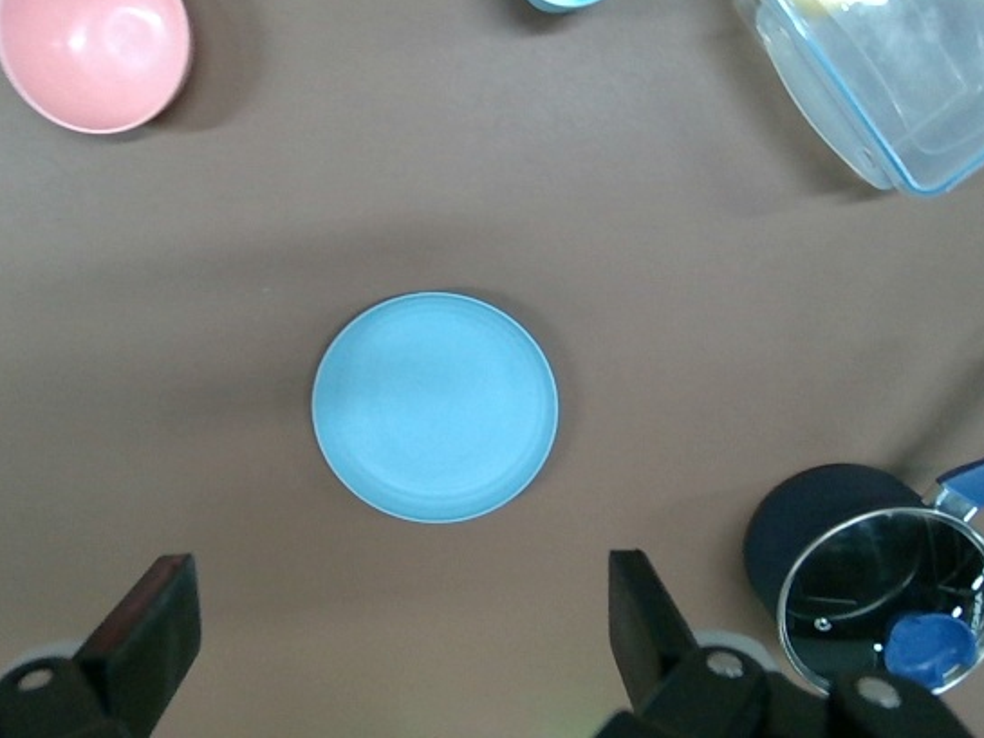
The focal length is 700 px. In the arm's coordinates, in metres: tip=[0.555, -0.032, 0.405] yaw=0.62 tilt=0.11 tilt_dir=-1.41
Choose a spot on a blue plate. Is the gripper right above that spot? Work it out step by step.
Blue plate: at (434, 399)
Going straight down, the gripper lands at: (459, 270)
Gap right in the image ≈ -0.022 m
Gap up in the image ≈ -0.110 m
Image right, in the arm's axes = (cos(yaw), sin(yaw)) = (cos(0.62), sin(0.62)) = (0.814, 0.581)
Image up, in the arm's axes = (-sin(yaw), cos(yaw)) = (-0.581, 0.814)
Move = gap right * image right + gap up * image up = -0.022 * (0.814, 0.581) + (-0.110) * (-0.581, 0.814) = (0.046, -0.102) m
New position = tip + move = (0.555, -0.032) + (0.046, -0.102) = (0.601, -0.134) m
Length of the move = sqrt(0.046^2 + (-0.102)^2) = 0.112 m
Lined up (within 0.02 m)? 0.112 >= 0.02, so no
